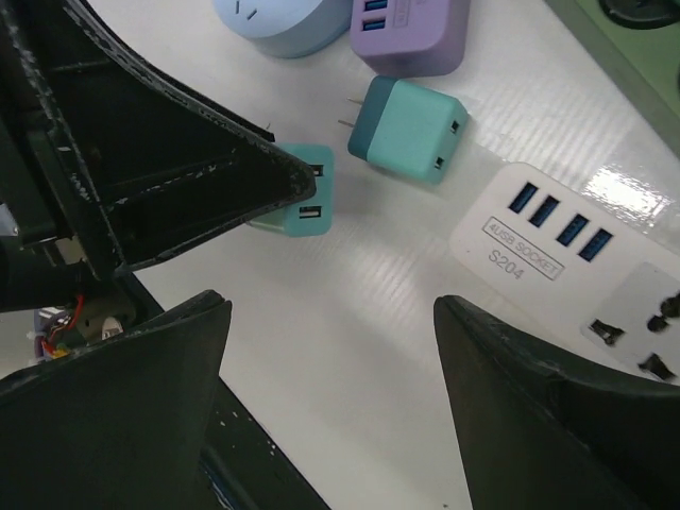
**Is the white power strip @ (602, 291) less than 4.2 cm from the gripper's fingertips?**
no

